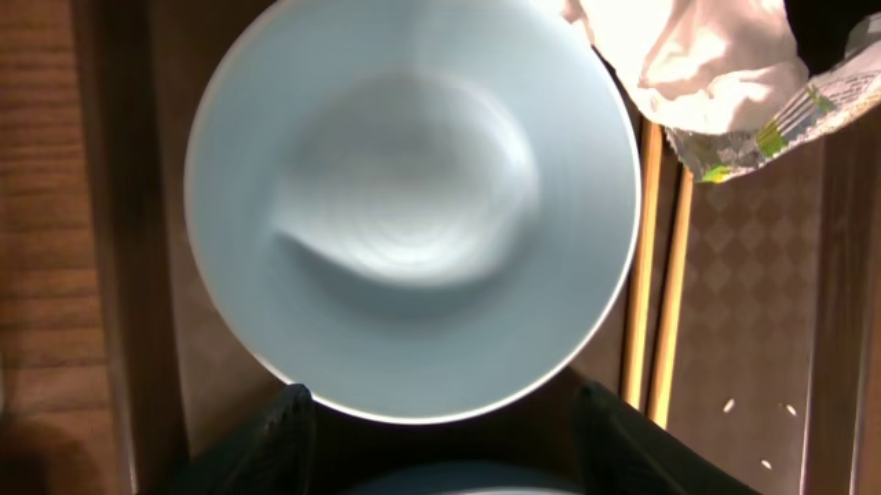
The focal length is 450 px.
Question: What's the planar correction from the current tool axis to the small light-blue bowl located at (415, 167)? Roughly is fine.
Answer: Move the gripper 1 cm to the left and 3 cm up.

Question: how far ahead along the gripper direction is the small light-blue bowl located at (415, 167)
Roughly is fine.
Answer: 9 cm or so.

